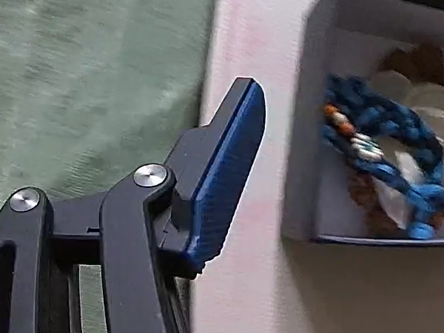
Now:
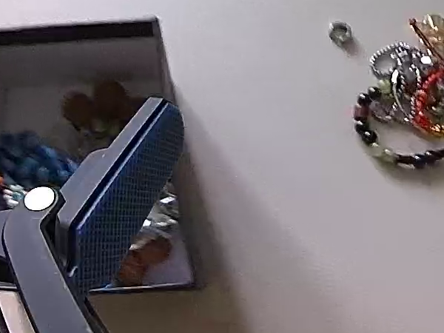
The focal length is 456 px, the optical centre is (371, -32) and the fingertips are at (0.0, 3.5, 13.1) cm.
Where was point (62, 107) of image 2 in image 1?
[381, 60]
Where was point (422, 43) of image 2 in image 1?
out of view
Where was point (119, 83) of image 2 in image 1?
[441, 51]
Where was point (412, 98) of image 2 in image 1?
out of view
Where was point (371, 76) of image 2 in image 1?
out of view
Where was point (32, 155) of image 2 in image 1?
[376, 107]
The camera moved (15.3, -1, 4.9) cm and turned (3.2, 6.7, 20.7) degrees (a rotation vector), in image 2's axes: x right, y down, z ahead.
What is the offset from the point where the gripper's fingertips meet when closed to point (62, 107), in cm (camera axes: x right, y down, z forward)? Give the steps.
In image 1: (381, 60)
Lens distortion: too large to triangulate
Depth by eye ≈ 18.1 cm
Right of the camera ≈ -15.3 cm
Down from the camera ≈ 6.9 cm
Offset = (right, down, depth) - fingertips = (-15.3, 6.9, 18.1) - (0.0, 3.5, 13.1) = (-15.3, 3.4, 5.0) cm
Would closing now pinch that exact spot? no
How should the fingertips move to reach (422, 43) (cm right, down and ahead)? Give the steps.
In image 1: out of view, so can't triangulate
Depth by eye ≈ 27.2 cm
Right of the camera = (x - centre x) * depth / focal length = (422 - 371) * 27.2 / 456 = 3.0 cm
Down from the camera = (y - centre y) * depth / focal length = (43 - (-32)) * 27.2 / 456 = 4.5 cm
Offset = (right, down, depth) - fingertips = (3.0, 4.5, 27.2) - (0.0, 3.5, 13.1) = (3.0, 1.0, 14.1) cm
Would closing now pinch that exact spot? no
